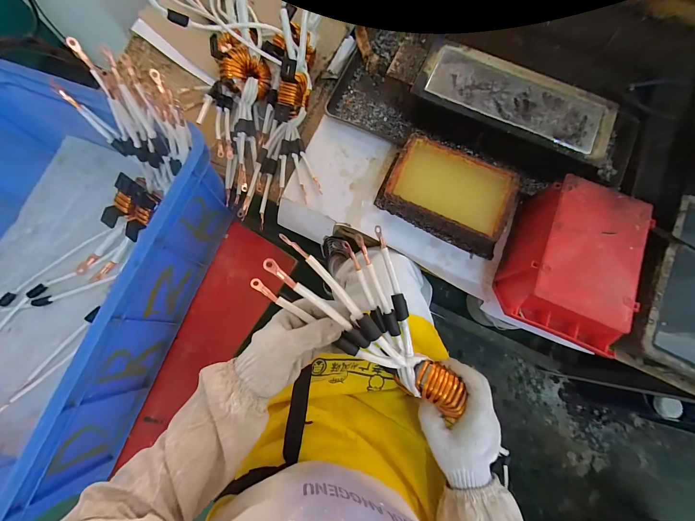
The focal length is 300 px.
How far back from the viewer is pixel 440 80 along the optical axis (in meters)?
0.53

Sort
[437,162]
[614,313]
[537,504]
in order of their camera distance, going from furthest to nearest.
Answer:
[537,504]
[437,162]
[614,313]

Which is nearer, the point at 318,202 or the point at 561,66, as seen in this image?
the point at 318,202

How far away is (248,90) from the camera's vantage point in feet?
1.86

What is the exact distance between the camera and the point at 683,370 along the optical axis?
446 millimetres

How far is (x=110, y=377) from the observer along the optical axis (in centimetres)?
44.1

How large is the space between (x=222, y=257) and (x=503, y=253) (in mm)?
539

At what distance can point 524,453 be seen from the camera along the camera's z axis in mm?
1187

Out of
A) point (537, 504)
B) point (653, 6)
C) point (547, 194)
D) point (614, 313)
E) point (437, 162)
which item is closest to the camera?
point (614, 313)

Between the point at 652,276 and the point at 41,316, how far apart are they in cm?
106.5

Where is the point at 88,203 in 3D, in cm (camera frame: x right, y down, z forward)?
(-55.7, -12.2, 63.9)

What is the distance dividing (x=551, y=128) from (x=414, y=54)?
277 mm

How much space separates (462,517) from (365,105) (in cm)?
66.5

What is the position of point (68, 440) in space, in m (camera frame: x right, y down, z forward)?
(-0.387, 0.250, 0.414)

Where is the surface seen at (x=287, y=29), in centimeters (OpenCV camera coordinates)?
(-11.1, -42.5, 54.7)

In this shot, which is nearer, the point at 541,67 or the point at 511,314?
the point at 511,314

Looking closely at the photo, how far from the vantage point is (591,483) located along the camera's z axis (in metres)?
1.18

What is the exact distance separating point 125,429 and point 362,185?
590 millimetres

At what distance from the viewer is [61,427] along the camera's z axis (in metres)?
0.37

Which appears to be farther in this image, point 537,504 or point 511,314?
point 537,504

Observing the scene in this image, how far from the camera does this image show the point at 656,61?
644 millimetres

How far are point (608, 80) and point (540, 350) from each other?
3.333 feet

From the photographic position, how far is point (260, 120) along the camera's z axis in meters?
0.60
